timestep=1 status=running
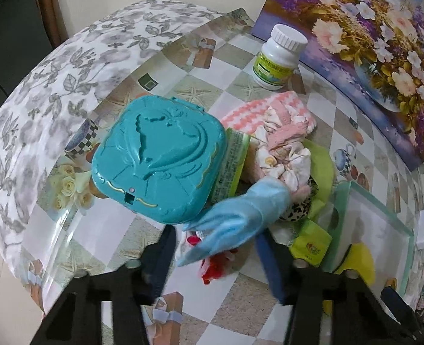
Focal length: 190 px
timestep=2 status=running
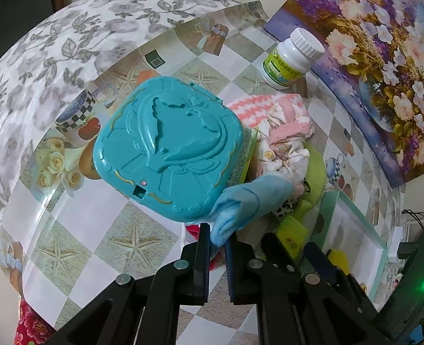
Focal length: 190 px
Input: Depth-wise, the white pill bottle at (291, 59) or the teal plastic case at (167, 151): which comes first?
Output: The teal plastic case
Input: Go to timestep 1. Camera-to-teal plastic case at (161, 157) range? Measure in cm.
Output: About 10.6 cm
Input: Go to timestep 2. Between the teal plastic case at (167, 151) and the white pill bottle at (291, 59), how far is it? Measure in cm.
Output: About 22.0 cm
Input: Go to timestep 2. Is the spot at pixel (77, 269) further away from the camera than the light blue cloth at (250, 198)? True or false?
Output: True
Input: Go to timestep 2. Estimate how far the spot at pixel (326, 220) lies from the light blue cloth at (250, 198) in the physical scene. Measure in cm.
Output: About 17.7 cm
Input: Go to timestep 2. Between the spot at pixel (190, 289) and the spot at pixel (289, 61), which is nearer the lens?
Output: The spot at pixel (190, 289)
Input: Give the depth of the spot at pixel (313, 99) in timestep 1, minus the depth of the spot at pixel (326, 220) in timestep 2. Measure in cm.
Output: 7.4 cm
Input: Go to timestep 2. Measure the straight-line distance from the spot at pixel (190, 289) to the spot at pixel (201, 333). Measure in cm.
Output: About 16.0 cm
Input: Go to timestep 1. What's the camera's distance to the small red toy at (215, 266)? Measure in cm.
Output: About 14.9 cm
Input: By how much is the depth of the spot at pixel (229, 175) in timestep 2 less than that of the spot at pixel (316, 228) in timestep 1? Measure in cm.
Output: 6.7 cm
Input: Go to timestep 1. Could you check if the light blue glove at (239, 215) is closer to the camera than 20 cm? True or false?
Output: True
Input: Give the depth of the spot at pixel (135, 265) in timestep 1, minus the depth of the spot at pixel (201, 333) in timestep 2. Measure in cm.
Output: -7.8 cm
